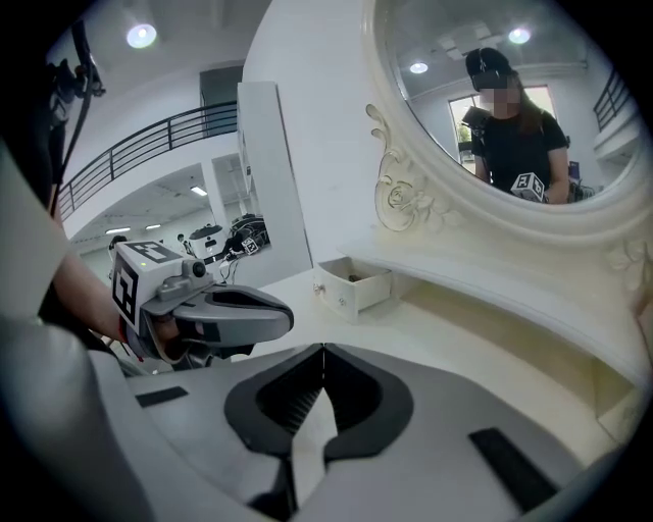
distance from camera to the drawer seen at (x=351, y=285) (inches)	9
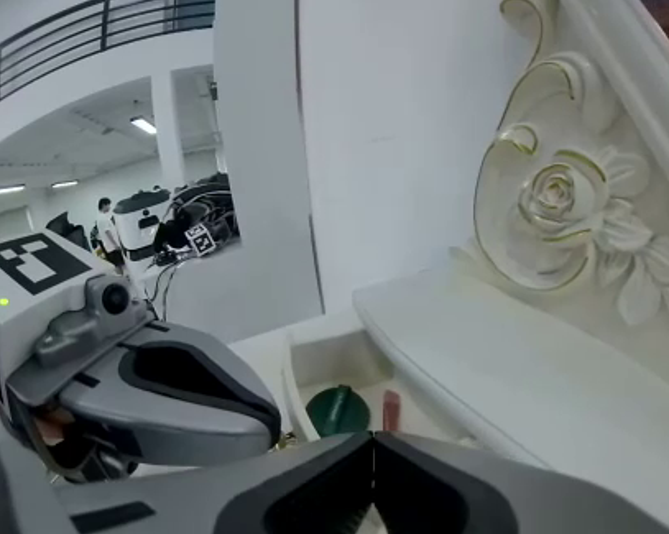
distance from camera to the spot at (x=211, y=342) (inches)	6
